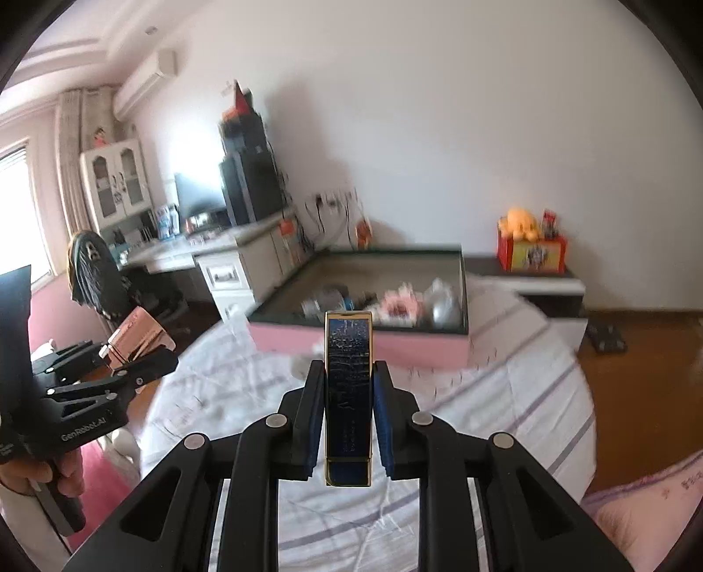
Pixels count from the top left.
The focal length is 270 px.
viewer distance to the spot at pixel (418, 106) (feet) ... 3.3
greater camera distance (the spot at pixel (289, 269), the spot at pixel (139, 233)) ... spot at pixel (139, 233)
proximity winner the spot at pixel (128, 262) vs the spot at pixel (336, 68) ... spot at pixel (336, 68)
